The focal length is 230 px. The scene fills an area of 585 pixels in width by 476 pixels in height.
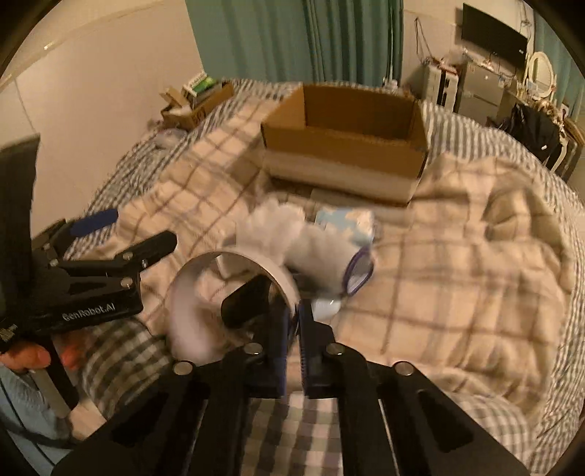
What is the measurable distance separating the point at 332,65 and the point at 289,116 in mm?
2196

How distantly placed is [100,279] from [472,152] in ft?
1.772

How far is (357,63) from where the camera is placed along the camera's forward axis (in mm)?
1638

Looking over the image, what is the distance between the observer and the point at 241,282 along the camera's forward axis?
0.779 feet

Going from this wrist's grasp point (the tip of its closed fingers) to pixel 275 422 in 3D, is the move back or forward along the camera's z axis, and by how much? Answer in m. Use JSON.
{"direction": "back", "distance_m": 0.024}

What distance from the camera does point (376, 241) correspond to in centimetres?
26.3

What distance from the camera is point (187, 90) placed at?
0.508 metres

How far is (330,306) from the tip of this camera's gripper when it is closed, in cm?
5.9

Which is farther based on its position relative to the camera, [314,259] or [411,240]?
[411,240]

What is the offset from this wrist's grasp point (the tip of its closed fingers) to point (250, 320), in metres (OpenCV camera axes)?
(-0.037, 0.027, 0.053)

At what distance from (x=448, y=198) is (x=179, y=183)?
1.386 feet

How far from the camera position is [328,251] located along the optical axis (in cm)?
17.5

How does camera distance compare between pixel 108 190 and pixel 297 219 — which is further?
pixel 108 190

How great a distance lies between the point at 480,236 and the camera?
0.218m

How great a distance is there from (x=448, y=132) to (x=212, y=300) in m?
0.517

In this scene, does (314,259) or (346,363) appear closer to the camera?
(346,363)

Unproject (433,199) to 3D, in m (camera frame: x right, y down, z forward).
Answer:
(0.212, -0.070, 0.286)

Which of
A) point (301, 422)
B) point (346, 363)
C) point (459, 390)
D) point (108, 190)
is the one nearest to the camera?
point (346, 363)

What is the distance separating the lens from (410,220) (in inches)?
11.06

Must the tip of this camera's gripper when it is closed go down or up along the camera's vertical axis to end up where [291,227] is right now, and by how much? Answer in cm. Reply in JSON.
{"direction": "up", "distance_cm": 5.3}

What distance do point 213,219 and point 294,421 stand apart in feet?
0.915

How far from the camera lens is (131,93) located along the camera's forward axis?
1.512 ft

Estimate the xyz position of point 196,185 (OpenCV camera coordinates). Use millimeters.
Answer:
(-155, -98, 332)

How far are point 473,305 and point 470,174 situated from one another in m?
0.231

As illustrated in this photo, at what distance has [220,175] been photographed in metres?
0.335

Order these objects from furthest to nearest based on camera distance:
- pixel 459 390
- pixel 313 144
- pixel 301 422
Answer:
pixel 313 144
pixel 459 390
pixel 301 422

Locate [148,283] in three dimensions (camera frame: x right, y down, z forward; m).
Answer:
(-0.164, 0.043, 0.216)
